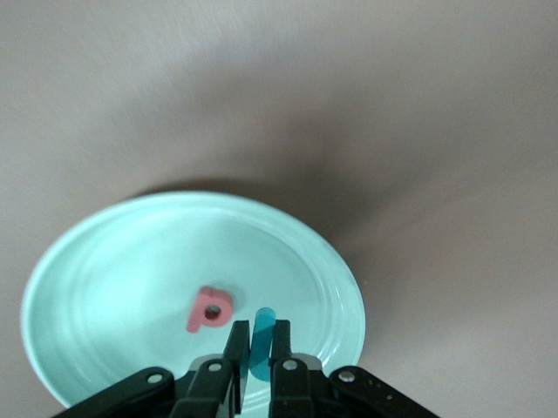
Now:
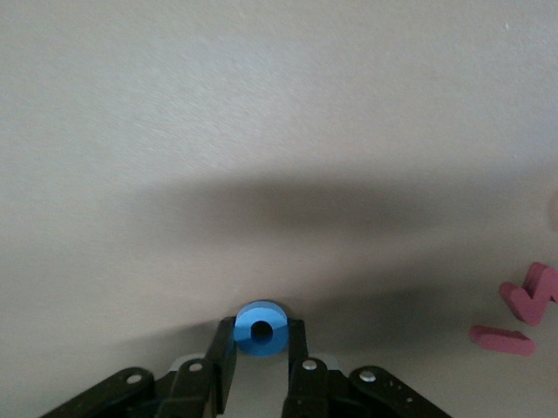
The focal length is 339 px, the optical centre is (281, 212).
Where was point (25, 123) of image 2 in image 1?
[451, 55]
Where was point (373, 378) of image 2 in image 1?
on the gripper
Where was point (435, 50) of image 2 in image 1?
out of view
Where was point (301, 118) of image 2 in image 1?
out of view
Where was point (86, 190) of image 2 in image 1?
[499, 93]
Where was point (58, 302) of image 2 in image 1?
[479, 188]
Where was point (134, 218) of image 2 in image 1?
[536, 102]
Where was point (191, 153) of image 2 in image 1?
out of view
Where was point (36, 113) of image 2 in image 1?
[458, 44]
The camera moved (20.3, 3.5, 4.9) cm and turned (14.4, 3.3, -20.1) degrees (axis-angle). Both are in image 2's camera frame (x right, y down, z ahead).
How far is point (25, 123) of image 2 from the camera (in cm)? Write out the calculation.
Match in image 1: (451, 55)
Lens distortion: small
Without the rotation = (451, 55) rotated by (-14.4, -3.3, 20.1) degrees = (444, 208)
Disparity in x = 444 - 25 = 419 px
Pixels from centre = 444 - 281 = 163 px
Depth = (focal length * move right - pixels from centre * move ahead) / disparity = (339 * 20.3 - 163 * 4.9) / 419 = (6881.7 - 798.7) / 419 = 6083 / 419 = 14.5 cm
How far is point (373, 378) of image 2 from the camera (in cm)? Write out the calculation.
Match in image 1: it moves with the camera, so can't triangulate
Estimated depth: about 10.7 cm
